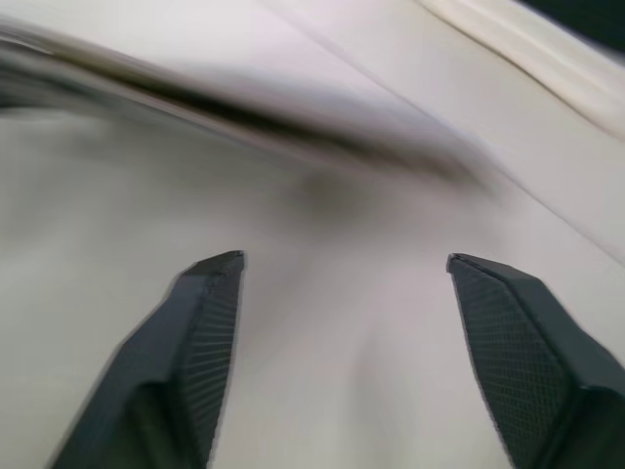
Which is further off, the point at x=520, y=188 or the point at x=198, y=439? the point at x=520, y=188
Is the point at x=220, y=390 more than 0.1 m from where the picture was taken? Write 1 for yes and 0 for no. 0
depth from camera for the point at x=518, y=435 0.068 m
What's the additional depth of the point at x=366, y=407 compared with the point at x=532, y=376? 0.072 m
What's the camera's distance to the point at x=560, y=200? 0.238 m
